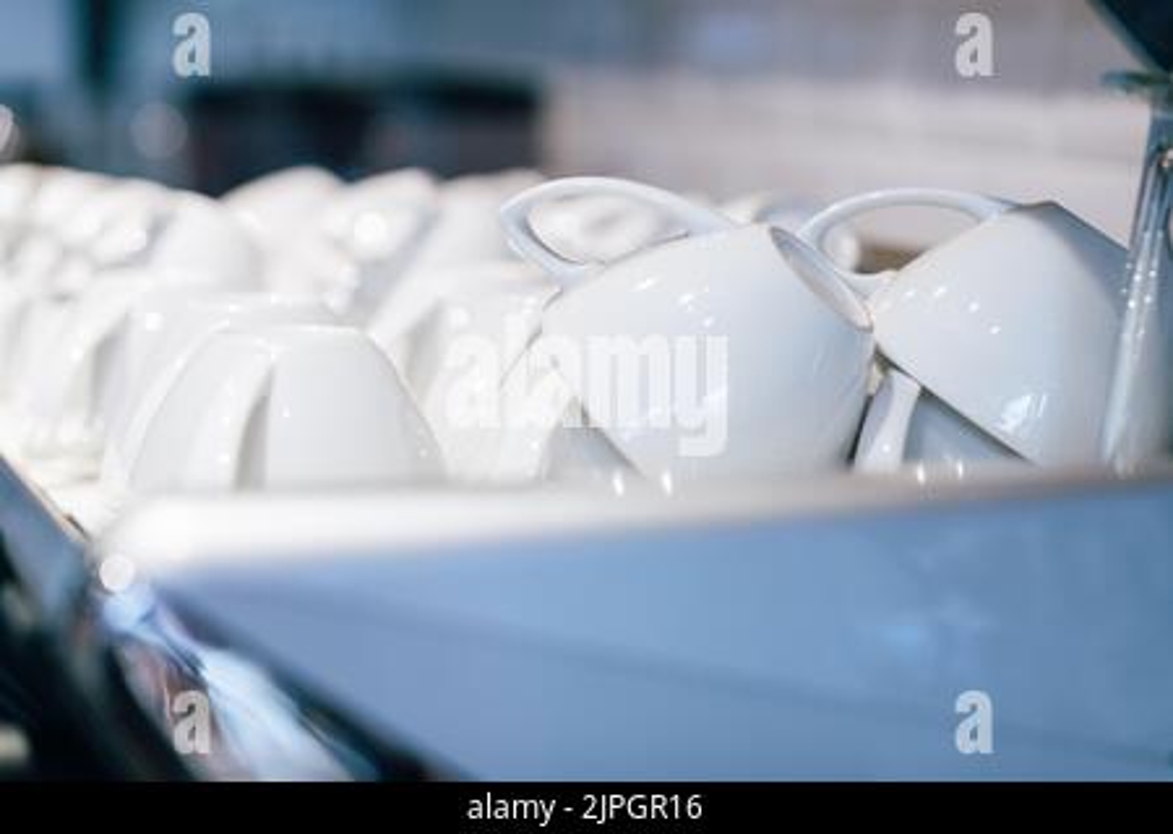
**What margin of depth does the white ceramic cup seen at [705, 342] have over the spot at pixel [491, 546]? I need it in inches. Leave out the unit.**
5.0

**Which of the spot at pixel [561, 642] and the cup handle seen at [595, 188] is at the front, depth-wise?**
spot at pixel [561, 642]

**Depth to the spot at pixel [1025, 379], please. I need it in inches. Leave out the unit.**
29.0

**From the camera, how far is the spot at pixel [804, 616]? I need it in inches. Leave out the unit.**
24.6

